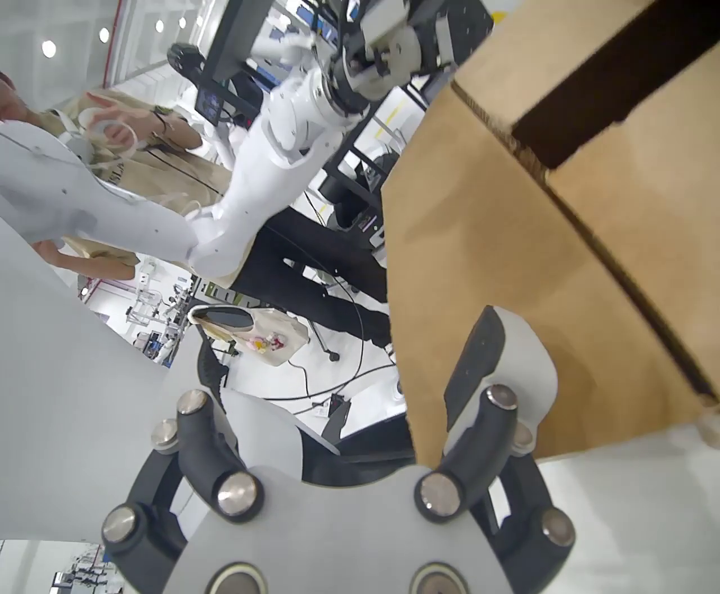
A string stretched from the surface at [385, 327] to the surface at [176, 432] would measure 103.0 centimeters.
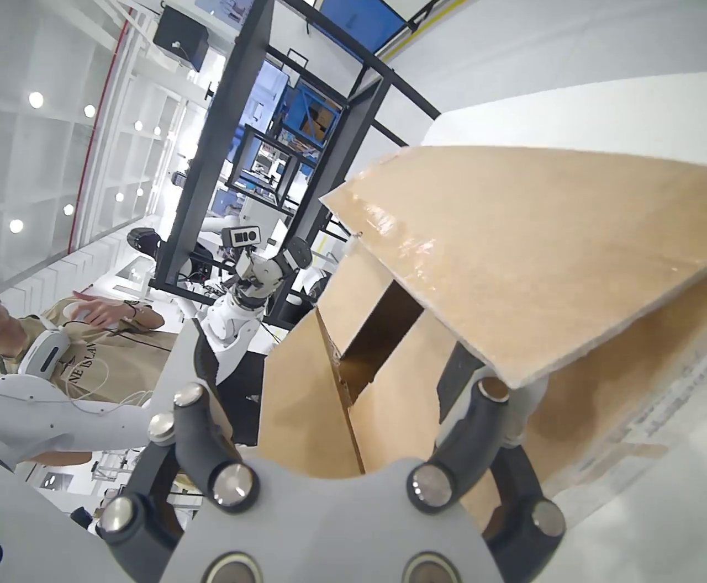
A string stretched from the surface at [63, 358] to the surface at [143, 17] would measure 561.4 centimeters.
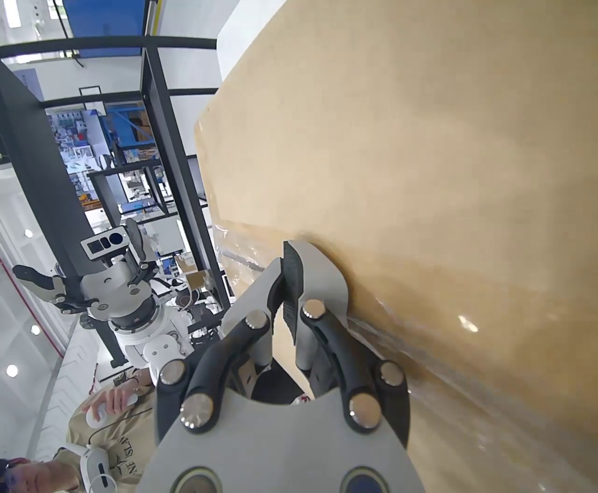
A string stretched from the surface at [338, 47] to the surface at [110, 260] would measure 40.2 centimeters.
